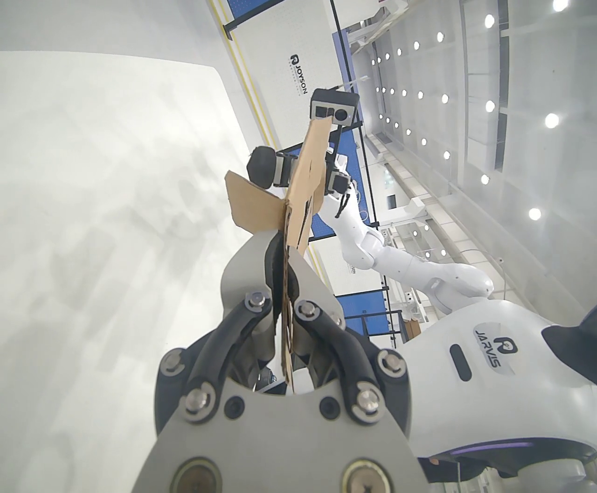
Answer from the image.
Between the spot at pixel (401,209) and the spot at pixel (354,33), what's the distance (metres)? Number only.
4.27
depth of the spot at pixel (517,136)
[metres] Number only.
3.08
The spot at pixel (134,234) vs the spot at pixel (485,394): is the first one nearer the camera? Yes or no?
yes
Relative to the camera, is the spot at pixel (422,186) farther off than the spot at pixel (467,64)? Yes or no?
yes
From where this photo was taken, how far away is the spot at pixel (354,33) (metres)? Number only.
4.70
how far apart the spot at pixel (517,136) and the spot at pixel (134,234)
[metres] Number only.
4.97
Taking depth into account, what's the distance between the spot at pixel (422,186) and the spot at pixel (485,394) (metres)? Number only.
6.74
